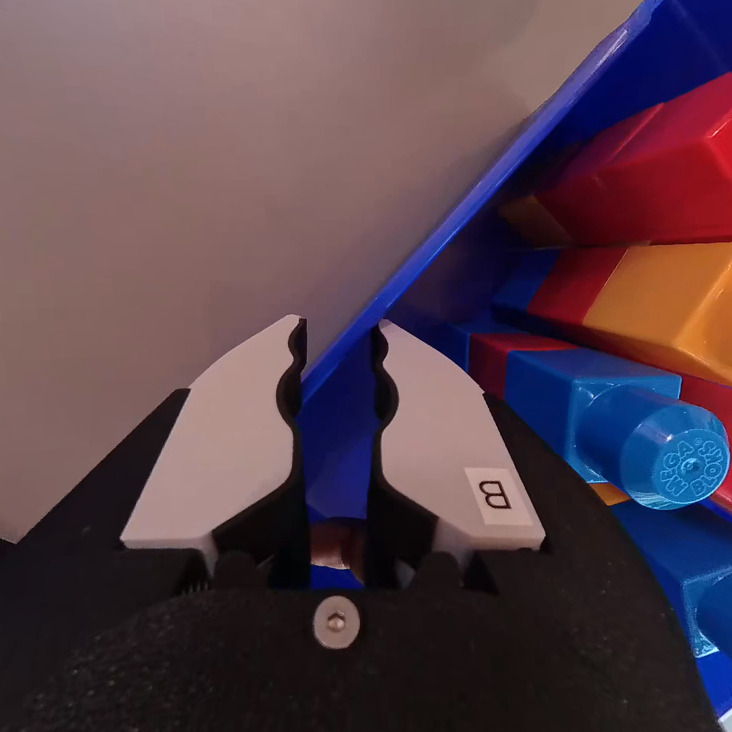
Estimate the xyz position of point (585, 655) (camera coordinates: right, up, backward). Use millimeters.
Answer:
(26, -35, -52)

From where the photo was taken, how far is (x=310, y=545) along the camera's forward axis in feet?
0.599

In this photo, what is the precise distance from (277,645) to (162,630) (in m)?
0.014

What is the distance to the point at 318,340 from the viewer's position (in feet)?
0.709

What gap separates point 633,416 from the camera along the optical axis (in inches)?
4.03

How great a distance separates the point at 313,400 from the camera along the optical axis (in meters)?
0.224

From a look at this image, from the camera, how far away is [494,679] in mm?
48

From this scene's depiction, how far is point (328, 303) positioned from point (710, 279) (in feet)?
0.497

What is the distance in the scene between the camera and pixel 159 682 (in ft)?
0.148

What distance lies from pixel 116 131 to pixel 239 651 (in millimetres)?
221

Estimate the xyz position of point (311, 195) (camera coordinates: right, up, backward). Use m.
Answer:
(-0.029, 0.088, -0.196)

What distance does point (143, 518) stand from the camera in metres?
0.065

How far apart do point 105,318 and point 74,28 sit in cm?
13.2

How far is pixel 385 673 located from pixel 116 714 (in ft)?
0.096

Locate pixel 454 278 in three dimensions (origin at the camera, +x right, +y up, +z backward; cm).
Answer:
(4.6, 4.8, -21.5)

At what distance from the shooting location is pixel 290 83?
181 millimetres

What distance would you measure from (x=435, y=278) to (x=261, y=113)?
0.119m

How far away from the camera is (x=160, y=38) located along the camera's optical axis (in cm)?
16.9
